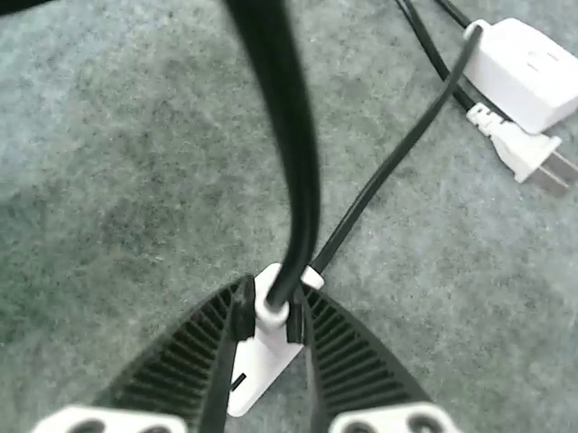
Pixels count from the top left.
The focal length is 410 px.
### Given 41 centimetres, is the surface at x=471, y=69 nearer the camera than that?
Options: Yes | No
Yes

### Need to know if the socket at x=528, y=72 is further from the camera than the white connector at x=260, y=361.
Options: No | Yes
Yes

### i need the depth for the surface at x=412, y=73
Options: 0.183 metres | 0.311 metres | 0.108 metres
0.183 metres

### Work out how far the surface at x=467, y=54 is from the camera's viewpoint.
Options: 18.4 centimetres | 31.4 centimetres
18.4 centimetres

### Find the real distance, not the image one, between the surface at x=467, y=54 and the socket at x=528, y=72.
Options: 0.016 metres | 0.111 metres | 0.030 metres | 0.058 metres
0.030 metres

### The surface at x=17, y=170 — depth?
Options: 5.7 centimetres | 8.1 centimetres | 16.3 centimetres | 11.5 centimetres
16.3 centimetres

